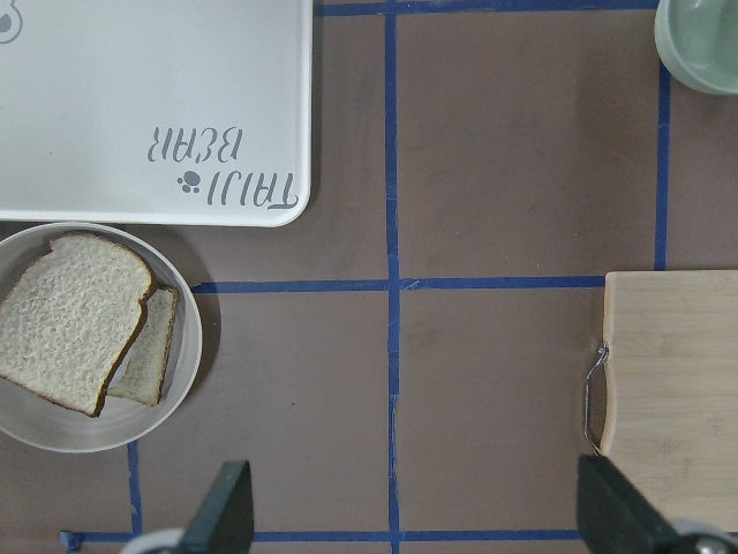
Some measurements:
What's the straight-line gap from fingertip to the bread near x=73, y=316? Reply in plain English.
16.2 inches, roughly.
